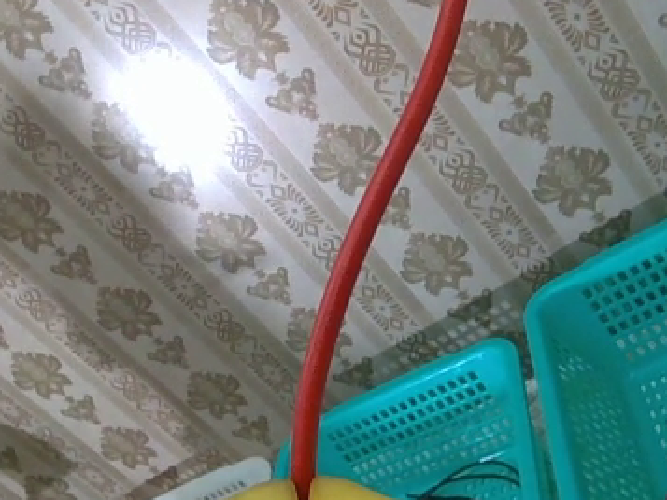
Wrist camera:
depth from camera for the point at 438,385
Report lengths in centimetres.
Looks like 66.8 cm.
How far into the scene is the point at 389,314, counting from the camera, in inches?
Its depth is about 28.4 in.
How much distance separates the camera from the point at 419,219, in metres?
Estimated at 0.665 m.
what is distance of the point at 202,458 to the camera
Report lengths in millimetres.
Somewhere near 838 mm.
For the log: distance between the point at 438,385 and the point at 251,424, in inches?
Approximately 9.5 in.
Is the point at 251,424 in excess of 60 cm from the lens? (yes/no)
Yes
